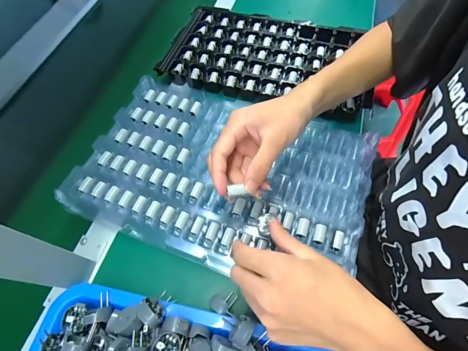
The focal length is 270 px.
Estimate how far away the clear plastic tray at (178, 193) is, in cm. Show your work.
Edges: (54, 191), (355, 270)
Physical span ≈ 41.8 cm
Apparent span = √((355 − 54)² + (270 − 191)²) = 311 px
Depth = focal length × physical span / apparent span = 270 × 41.8 / 311 = 36.3 cm
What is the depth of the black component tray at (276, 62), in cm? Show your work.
Edges: (154, 65), (373, 98)
Physical span ≈ 40.0 cm
Apparent span = √((373 − 154)² + (98 − 65)²) = 221 px
Depth = focal length × physical span / apparent span = 270 × 40.0 / 221 = 48.9 cm
